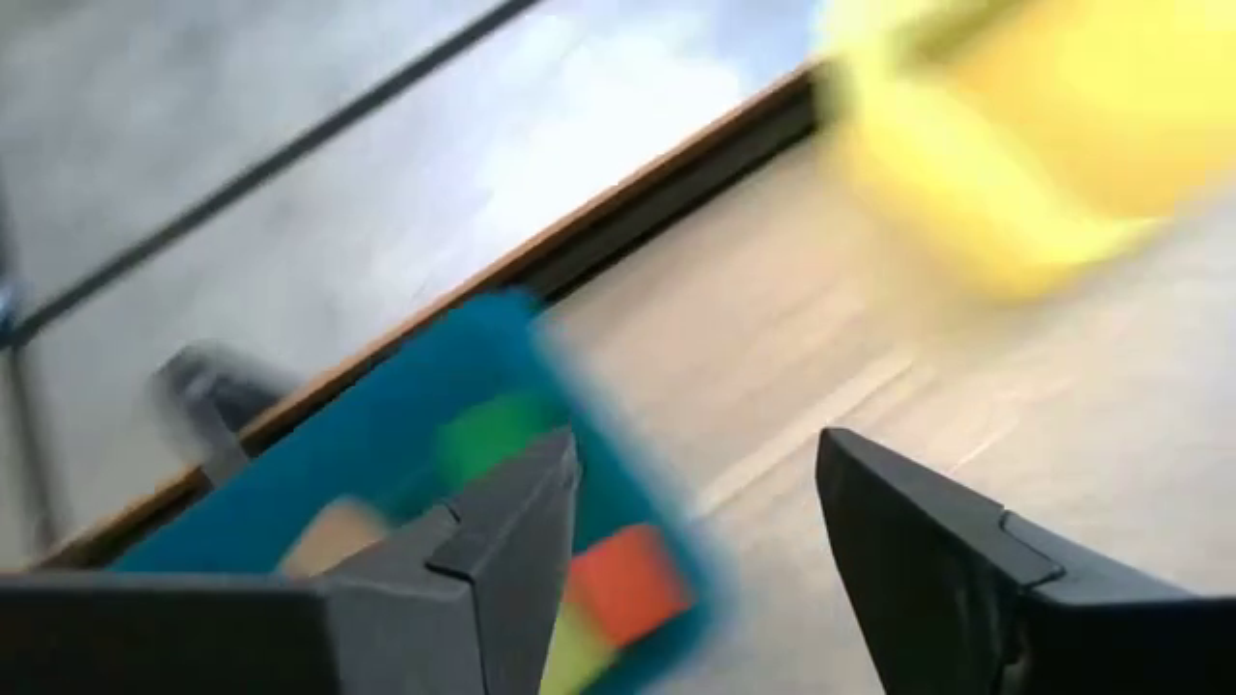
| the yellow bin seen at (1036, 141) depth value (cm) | 25 |
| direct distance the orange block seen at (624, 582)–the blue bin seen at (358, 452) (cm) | 11 |
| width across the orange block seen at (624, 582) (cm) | 3 |
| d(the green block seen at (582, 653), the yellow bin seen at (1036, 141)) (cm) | 26 |
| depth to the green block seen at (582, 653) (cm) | 19 |
